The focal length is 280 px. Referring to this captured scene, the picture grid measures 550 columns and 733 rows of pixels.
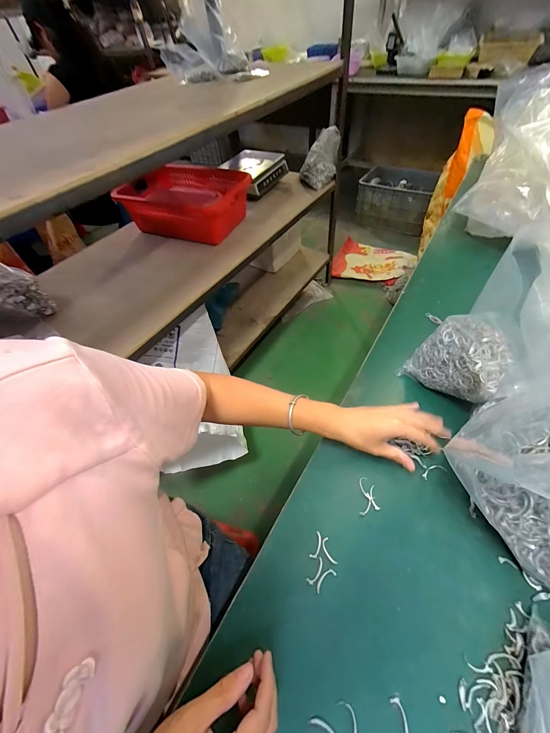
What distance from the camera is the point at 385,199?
76.95 inches

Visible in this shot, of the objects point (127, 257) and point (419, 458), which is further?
point (127, 257)

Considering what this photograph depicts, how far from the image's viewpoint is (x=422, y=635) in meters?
0.299

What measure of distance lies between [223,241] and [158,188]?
0.425 m

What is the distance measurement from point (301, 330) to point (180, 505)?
4.104 ft

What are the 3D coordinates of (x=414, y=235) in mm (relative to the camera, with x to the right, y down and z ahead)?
(1016, -955, 2034)

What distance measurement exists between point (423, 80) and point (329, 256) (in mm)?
1153

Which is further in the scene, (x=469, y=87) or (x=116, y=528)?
(x=469, y=87)

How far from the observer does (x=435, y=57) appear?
163.2 cm

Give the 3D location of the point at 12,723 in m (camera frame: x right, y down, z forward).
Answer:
(-0.139, 0.188, 0.147)

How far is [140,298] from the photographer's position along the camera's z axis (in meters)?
0.916

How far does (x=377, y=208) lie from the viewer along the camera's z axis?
1.984 metres

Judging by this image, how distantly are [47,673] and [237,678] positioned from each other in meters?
0.158

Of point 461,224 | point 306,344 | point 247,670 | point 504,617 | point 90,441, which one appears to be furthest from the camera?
point 306,344

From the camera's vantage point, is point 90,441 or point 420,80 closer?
point 90,441

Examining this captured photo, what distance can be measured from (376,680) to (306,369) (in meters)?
1.234

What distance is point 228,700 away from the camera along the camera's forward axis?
0.229 m

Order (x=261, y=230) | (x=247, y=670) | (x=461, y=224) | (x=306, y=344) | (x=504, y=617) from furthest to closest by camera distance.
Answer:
(x=306, y=344) > (x=261, y=230) > (x=461, y=224) > (x=504, y=617) > (x=247, y=670)

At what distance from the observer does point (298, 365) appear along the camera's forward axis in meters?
1.490

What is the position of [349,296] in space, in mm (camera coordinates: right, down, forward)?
(448, -423, 1686)

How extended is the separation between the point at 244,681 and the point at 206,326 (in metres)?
0.946

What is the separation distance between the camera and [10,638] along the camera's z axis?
0.483 ft

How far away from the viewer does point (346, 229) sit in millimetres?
2143
